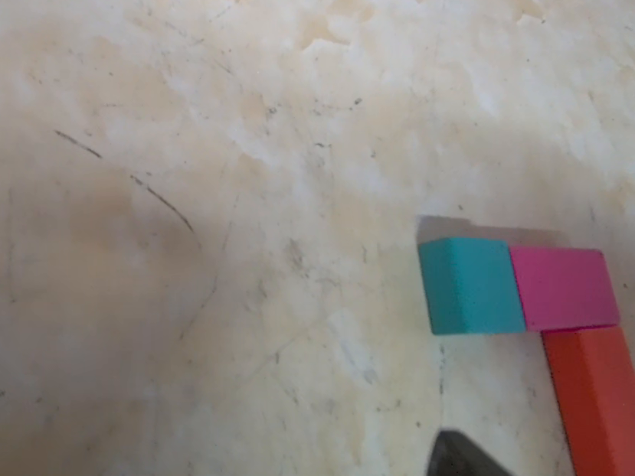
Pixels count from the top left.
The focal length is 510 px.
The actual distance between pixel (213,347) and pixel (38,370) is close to 5 cm.
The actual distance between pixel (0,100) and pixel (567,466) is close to 23 cm.
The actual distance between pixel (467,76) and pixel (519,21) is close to 6 cm.
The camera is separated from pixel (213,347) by 15 cm.
